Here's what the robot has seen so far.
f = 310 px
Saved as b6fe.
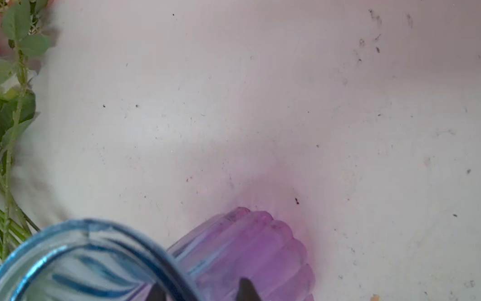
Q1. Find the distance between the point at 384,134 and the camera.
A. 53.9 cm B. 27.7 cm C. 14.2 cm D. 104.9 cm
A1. B

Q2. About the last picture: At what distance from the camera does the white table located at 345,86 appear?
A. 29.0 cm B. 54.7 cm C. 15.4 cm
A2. A

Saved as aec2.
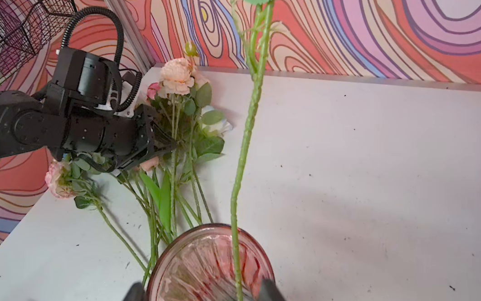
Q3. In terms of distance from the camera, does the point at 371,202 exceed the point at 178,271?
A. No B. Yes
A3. B

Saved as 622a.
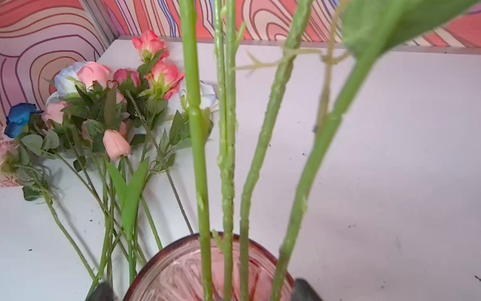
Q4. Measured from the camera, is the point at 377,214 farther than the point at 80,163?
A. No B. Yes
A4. A

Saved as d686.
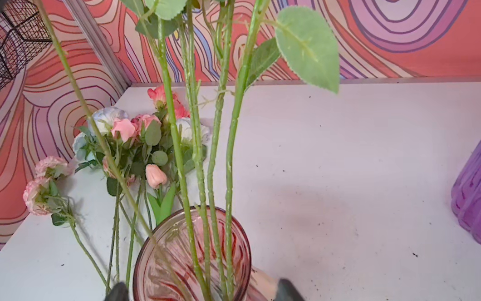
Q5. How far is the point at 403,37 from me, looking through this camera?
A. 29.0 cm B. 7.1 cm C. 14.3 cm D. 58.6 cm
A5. D

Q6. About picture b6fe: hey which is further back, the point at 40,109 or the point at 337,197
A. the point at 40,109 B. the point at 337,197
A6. A

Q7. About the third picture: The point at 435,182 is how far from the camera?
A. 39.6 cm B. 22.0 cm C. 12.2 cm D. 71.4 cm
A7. A

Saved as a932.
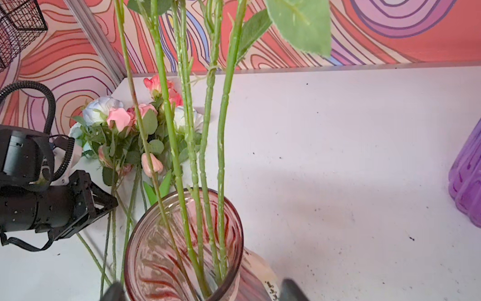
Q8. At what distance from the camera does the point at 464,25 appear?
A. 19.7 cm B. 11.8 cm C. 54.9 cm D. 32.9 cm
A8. C

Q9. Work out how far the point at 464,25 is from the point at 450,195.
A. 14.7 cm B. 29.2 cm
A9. B

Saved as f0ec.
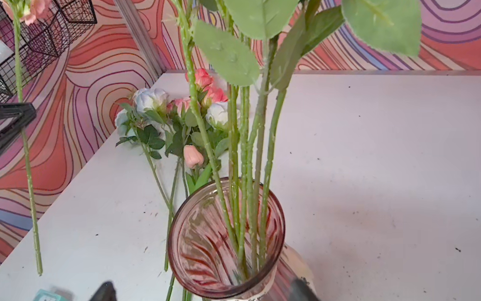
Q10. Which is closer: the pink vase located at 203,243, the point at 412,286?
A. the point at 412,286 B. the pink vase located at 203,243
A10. B

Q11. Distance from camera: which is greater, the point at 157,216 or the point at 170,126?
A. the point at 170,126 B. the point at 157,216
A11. A

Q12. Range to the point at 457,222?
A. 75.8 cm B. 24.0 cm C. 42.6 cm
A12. C

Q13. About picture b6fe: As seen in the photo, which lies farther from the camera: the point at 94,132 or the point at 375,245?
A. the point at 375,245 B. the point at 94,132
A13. B

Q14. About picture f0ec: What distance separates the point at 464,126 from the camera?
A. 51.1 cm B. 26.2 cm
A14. A

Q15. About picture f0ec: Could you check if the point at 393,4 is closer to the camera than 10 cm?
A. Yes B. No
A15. B

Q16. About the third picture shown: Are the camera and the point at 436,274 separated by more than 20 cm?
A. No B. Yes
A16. B

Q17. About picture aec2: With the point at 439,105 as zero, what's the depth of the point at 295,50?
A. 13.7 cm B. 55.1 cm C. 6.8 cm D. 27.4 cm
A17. A

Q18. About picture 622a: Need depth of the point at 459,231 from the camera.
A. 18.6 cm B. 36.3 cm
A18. B

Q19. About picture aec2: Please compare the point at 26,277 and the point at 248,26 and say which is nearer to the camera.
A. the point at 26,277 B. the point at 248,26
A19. A

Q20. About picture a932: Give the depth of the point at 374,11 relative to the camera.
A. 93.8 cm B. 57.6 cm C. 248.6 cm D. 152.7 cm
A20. B

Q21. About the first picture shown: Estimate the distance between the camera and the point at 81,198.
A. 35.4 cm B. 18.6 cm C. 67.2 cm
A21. A

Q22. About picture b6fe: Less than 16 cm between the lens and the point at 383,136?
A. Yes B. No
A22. B

